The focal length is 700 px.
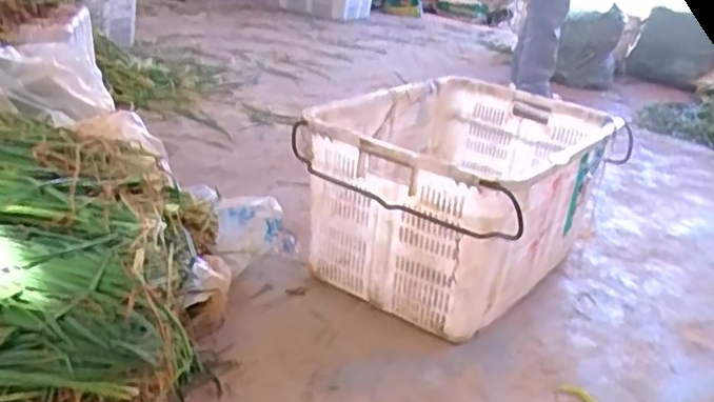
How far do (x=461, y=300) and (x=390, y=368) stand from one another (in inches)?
7.07

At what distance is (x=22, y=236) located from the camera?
0.833 m

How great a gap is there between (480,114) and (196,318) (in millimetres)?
1024

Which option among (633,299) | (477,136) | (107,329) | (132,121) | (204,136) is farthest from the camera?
(204,136)

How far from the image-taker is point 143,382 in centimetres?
87.3

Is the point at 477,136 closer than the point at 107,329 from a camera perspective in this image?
No

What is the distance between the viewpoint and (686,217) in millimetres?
2155

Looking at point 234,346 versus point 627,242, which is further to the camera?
point 627,242

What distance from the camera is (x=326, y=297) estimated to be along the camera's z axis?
1.424 m

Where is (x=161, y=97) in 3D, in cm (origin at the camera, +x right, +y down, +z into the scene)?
(-73.1, -38.8, 260.8)

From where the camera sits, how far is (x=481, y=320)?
133.0 centimetres

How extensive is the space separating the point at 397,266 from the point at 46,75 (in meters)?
0.807

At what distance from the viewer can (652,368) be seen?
133.9 centimetres

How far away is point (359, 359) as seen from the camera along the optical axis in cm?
126.2

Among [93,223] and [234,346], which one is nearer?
[93,223]

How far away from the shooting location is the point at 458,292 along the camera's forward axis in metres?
1.262

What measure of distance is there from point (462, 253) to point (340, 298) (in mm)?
316

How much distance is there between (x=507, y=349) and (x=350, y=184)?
44.1 centimetres

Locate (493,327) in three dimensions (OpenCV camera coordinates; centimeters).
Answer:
(26.8, 24.9, 136.9)

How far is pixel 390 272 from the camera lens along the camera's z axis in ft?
4.426

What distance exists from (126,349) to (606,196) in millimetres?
1778

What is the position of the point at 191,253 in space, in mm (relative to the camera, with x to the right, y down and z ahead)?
(-256, 81, 1079)

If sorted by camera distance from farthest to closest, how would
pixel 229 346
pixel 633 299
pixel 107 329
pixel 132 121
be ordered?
pixel 633 299 > pixel 132 121 > pixel 229 346 > pixel 107 329
